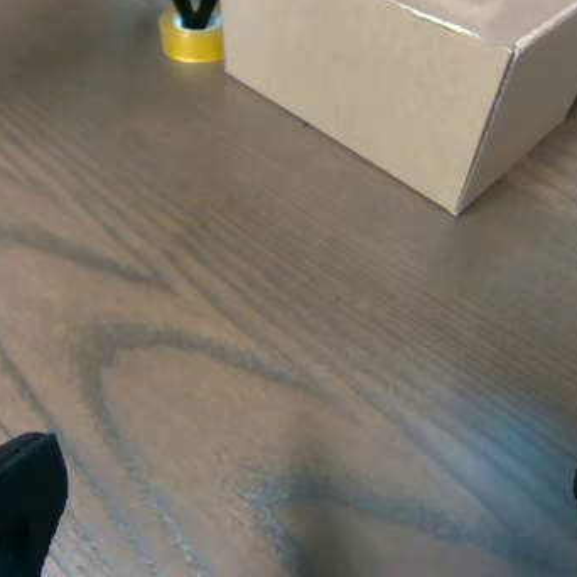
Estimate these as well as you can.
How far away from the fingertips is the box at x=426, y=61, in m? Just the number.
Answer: 0.22
